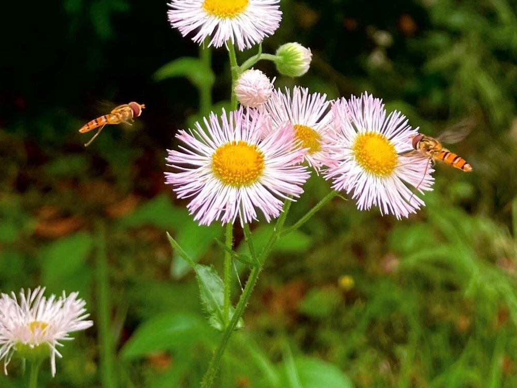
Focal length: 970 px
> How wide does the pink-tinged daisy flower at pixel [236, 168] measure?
Around 2.2 cm, I'd say.
